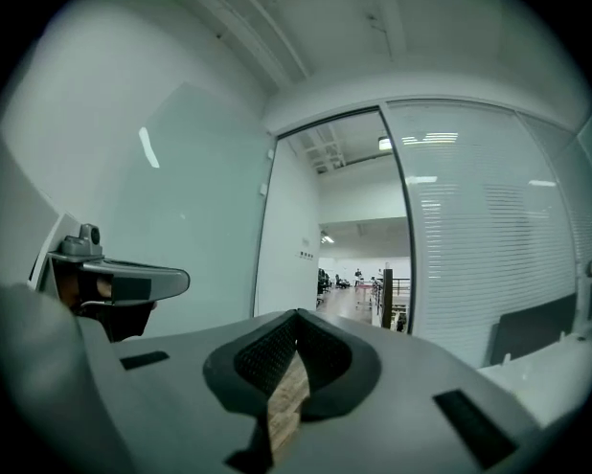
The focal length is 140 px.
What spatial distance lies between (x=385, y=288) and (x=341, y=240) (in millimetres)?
1869

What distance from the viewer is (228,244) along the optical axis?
0.999 metres

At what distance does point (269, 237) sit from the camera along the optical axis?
1.424m

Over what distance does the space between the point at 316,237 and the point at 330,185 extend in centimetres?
116.5

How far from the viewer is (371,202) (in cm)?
241.8

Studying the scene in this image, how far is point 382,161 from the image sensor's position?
2.424 m

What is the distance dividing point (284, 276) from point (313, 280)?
35.38 inches

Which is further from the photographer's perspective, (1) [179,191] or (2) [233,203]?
(2) [233,203]

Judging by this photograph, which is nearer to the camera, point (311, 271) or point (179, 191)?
point (179, 191)

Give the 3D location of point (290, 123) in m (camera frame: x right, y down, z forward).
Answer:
(-0.049, -0.998, 1.076)

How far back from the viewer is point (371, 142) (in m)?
2.123

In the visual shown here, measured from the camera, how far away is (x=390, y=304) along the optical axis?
164.2 centimetres

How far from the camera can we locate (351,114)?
0.830 m

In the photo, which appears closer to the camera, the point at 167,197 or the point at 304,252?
the point at 167,197

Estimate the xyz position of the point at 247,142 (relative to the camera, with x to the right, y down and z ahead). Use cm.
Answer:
(-45.4, -88.7, 118.0)

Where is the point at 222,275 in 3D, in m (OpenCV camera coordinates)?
(-0.515, 0.269, 0.939)

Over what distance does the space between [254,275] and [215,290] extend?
0.298 metres

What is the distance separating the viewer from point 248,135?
1.188 metres

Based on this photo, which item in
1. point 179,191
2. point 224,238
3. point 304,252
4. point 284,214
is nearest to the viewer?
point 179,191

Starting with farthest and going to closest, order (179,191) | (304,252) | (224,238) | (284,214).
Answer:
(304,252)
(284,214)
(224,238)
(179,191)

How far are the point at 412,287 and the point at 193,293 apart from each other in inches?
45.42

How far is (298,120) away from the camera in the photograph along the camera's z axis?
1042 millimetres

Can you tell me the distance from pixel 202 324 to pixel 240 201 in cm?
92.5
